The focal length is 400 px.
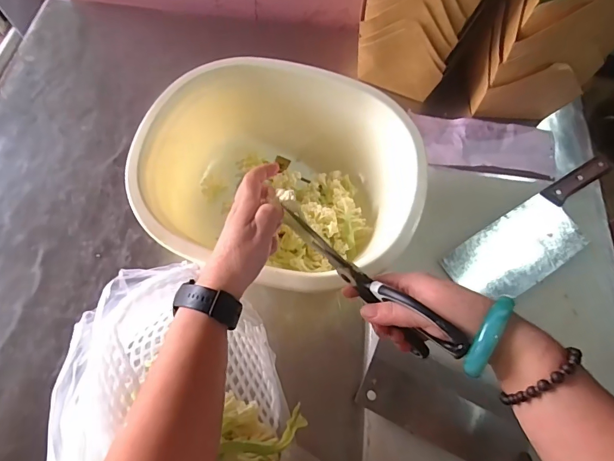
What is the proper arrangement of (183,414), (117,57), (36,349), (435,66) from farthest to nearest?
(117,57)
(435,66)
(36,349)
(183,414)

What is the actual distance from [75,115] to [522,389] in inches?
27.54

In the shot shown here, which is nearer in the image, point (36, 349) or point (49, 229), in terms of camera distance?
point (36, 349)

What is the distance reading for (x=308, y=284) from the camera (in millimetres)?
434

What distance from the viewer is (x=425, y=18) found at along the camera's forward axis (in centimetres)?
56.0

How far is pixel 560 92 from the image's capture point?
610 mm

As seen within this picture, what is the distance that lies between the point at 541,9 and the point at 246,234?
487 millimetres

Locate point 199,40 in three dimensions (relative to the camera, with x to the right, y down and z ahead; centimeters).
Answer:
(-21.0, -37.1, 77.1)

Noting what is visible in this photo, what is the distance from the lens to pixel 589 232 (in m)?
0.61

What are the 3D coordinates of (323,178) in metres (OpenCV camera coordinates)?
(0.023, -0.078, 0.604)

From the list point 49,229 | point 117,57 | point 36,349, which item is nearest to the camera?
point 36,349

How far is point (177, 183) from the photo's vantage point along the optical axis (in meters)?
0.55

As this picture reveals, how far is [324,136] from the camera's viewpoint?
24.15 inches

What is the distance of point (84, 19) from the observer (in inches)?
28.71

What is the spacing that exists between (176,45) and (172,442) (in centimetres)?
69.0

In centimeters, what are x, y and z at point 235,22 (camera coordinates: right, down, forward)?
(-14.6, -42.4, 80.9)

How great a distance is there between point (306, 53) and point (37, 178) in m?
0.56

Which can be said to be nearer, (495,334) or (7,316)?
(495,334)

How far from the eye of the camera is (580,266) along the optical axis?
57.5 centimetres

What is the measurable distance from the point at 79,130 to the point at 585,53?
745 millimetres

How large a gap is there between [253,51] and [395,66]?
34.8 cm

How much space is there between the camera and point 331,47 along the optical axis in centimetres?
82.1

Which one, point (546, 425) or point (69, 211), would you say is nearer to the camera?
point (546, 425)
